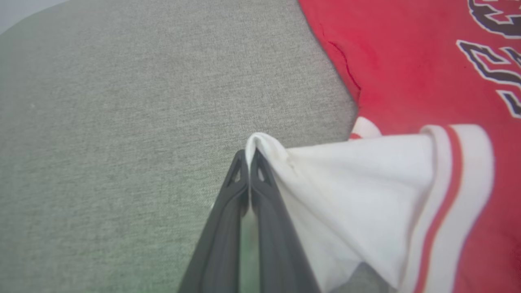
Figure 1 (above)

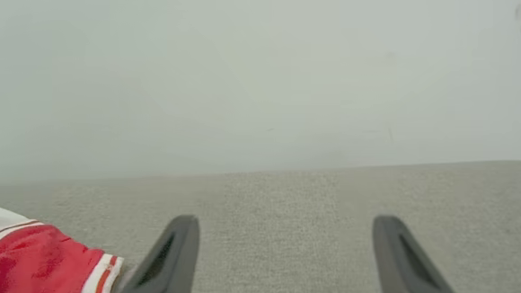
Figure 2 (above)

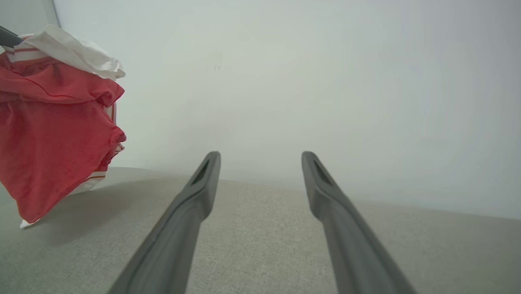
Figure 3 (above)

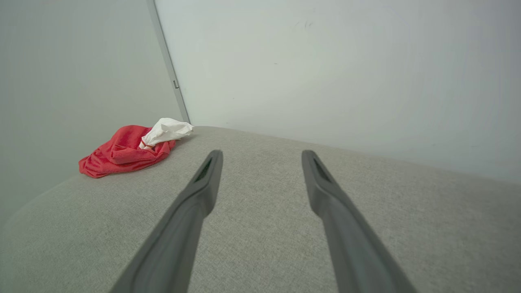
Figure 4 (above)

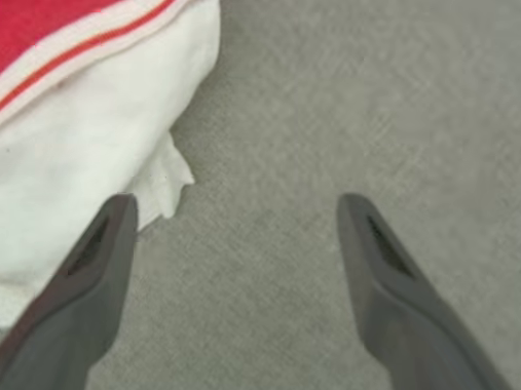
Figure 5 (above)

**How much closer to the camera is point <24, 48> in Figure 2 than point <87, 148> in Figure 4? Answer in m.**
0.131

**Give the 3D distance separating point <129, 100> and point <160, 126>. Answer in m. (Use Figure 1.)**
0.037

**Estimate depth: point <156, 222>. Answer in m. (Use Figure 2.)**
0.348

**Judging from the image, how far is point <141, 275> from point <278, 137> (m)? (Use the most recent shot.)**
0.081

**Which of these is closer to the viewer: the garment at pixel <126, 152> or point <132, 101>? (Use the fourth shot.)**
garment at pixel <126, 152>

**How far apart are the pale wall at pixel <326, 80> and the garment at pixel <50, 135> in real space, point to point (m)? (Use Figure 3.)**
0.527

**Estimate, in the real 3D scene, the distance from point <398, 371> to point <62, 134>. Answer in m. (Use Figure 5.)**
0.134

